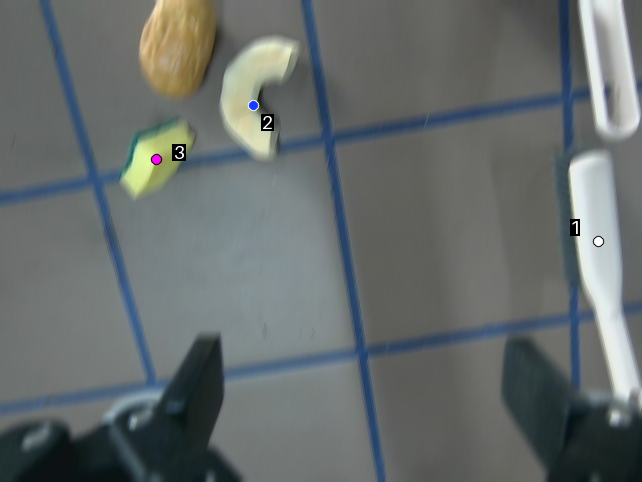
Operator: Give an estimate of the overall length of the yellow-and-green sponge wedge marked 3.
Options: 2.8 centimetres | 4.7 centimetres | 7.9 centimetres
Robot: 7.9 centimetres
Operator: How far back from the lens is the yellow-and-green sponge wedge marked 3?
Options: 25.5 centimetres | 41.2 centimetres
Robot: 41.2 centimetres
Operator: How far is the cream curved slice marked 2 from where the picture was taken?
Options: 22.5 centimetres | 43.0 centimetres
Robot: 43.0 centimetres
